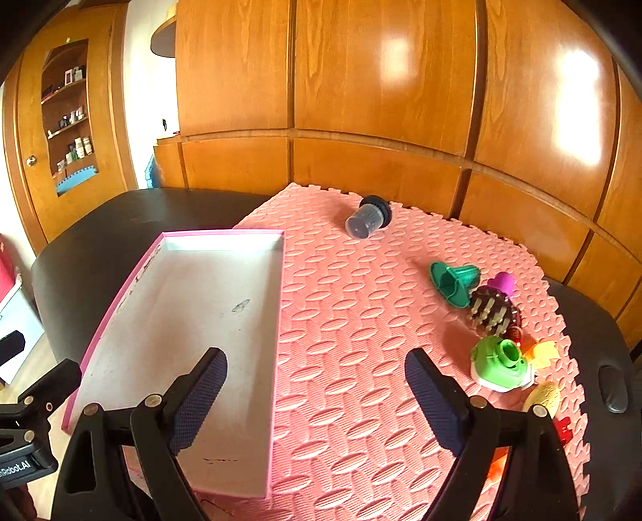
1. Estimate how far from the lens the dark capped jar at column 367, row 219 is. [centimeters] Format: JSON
{"value_cm": 34.5}
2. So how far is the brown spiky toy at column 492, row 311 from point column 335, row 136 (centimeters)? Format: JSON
{"value_cm": 44.3}
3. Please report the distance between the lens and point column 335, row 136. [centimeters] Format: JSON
{"value_cm": 46.2}
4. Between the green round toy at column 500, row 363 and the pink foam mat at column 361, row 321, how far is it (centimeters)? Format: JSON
{"value_cm": 15.3}
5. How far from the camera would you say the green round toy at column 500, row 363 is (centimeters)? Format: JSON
{"value_cm": 17.3}
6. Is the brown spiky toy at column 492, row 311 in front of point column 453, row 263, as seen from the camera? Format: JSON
{"value": true}
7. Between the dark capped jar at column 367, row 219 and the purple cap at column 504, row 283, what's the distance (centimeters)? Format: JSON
{"value_cm": 20.9}
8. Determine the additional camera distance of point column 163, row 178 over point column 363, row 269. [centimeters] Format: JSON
{"value_cm": 40.6}
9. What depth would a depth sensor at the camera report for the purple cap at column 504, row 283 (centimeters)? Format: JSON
{"value_cm": 23.0}
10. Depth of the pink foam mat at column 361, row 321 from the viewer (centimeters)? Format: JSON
{"value_cm": 25.6}
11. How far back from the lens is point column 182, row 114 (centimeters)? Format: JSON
{"value_cm": 52.5}
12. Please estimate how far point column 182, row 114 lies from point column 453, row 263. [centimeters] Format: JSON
{"value_cm": 78.3}
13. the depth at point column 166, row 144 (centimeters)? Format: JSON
{"value_cm": 63.6}
